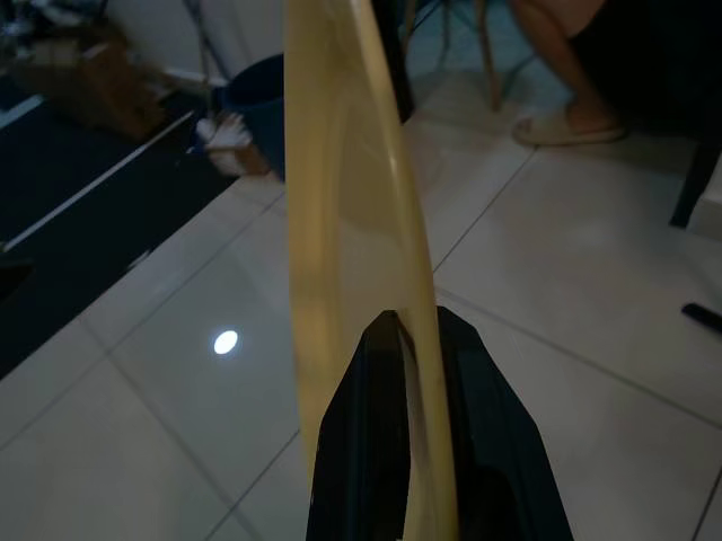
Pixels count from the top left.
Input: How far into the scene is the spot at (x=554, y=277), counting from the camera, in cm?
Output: Roughly 90.1 cm from the viewpoint.
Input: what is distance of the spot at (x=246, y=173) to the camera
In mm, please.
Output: 1440 mm from the camera.
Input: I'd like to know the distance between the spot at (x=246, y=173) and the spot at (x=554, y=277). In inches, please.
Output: They're about 38.0 in apart.
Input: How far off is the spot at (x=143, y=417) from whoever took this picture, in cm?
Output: I'd say 96.2 cm.
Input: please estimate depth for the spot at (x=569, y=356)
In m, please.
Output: 0.816 m, roughly.
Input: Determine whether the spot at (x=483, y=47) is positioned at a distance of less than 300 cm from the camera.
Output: yes
